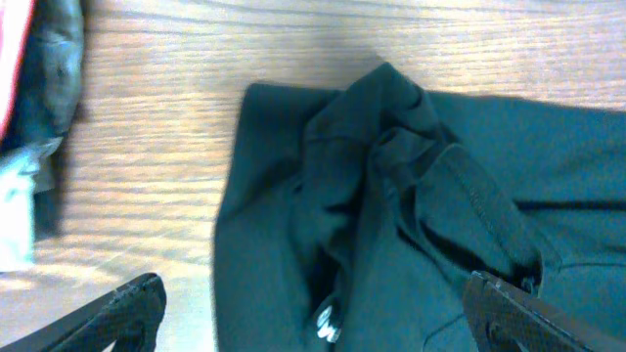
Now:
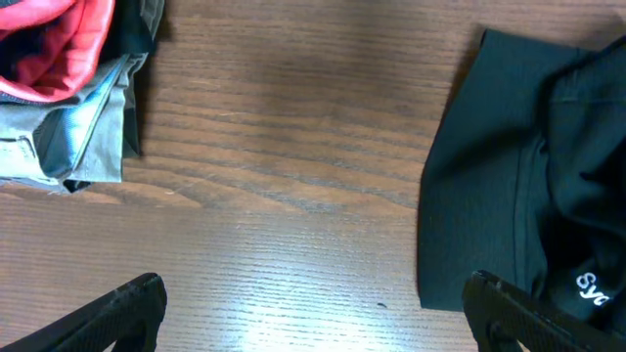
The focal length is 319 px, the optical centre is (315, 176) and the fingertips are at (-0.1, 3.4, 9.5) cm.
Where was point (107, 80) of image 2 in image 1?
[9, 170]
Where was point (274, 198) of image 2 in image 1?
[194, 263]
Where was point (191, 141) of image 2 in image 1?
[109, 215]
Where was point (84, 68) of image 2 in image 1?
out of view
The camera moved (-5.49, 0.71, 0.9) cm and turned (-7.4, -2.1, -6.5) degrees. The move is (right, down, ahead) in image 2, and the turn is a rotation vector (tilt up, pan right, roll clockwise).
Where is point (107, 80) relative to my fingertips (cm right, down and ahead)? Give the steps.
In image 1: (9, 170)
Lens distortion: small
Corrected for the turn = (9, 170) rotated by (7.4, 2.1, 6.5) degrees = (30, 96)
Disparity in x = 30 - 107 = -77 px
Pixels from centre = 30 - 315 = -285 px
Depth = (focal length * move right - pixels from centre * move ahead) / disparity = (319 * (-5.49) - (-285) * 0.9) / (-77) = (-1751.31 - (-256.5)) / (-77) = -1494.81 / (-77) = 19.4 cm
Right of the camera ≈ -12.9 cm
Down from the camera ≈ -5.9 cm
From the fingertips = (right, down, depth) - fingertips = (-12.9, -5.9, 19.4) - (-0.1, 3.4, 9.5) = (-12.8, -9.3, 9.9) cm
Between the fingers? no
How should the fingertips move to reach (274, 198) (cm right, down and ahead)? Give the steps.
In image 1: (194, 263)
Lens distortion: small
Corrected for the turn = (194, 263) rotated by (7.4, 2.1, 6.5) degrees = (203, 206)
Disparity in x = 203 - 274 = -71 px
Pixels from centre = 203 - 315 = -112 px
Depth = (focal length * move right - pixels from centre * move ahead) / disparity = (319 * (-5.49) - (-112) * 0.9) / (-71) = (-1751.31 - (-100.8)) / (-71) = -1650.51 / (-71) = 23.2 cm
Right of the camera = (x - centre x) * depth / focal length = (274 - 315) * 23.2 / 319 = -3.0 cm
Down from the camera = (y - centre y) * depth / focal length = (198 - 176) * 23.2 / 319 = 1.6 cm
From the fingertips = (right, down, depth) - fingertips = (-3.0, 1.6, 23.2) - (-0.1, 3.4, 9.5) = (-2.9, -1.8, 13.7) cm
Between the fingers? no
